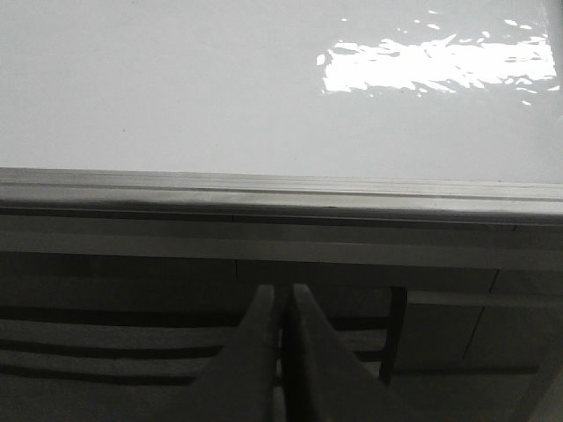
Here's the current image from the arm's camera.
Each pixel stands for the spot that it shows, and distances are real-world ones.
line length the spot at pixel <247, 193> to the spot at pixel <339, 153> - 5.5 cm
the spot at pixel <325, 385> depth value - 7.0 cm
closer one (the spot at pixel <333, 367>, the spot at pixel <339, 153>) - the spot at pixel <333, 367>
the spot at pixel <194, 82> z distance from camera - 24.5 cm
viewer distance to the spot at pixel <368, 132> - 23.6 cm
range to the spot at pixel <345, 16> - 25.1 cm
